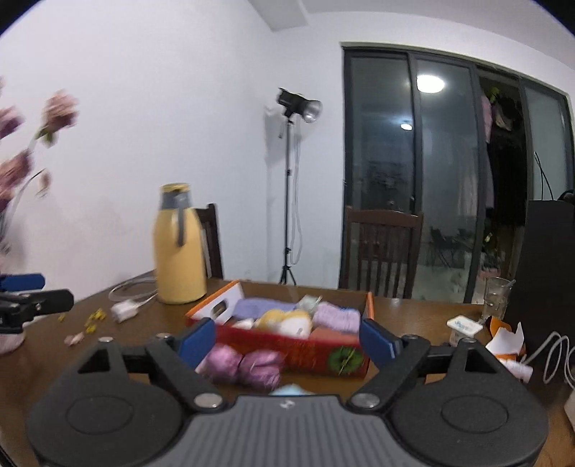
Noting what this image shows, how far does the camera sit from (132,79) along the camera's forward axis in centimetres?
68.2

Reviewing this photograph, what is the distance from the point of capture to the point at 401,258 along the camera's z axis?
53.28 inches

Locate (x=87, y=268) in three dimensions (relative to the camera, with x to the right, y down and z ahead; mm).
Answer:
(-635, 27, 664)

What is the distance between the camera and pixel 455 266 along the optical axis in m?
1.955

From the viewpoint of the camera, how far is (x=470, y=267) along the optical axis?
185.6cm

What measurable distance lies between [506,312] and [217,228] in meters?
1.281

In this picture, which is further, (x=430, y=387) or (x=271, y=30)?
(x=271, y=30)

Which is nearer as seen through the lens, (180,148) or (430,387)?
(430,387)

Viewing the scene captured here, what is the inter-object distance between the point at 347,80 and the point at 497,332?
2.111 meters

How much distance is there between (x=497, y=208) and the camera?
2.173 meters

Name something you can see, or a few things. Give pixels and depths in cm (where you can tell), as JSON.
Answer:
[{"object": "yellow-and-white plush toy", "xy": [288, 320], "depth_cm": 46.9}, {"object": "small carton", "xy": [463, 325], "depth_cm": 42.8}, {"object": "glass", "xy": [498, 295]}, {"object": "white plug", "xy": [123, 309], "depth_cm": 55.3}, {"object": "lilac towel", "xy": [336, 316], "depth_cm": 52.1}, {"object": "orange-rimmed red cardboard box", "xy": [308, 350], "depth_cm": 40.2}]

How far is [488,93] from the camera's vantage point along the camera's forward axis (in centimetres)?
173.9

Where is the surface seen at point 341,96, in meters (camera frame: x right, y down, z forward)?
(0.412, -1.279, 1.784)

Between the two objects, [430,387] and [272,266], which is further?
[272,266]

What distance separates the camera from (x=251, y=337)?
0.421 meters

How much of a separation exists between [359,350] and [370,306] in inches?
6.00

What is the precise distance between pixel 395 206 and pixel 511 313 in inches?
64.38

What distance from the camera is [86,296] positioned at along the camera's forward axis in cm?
66.2
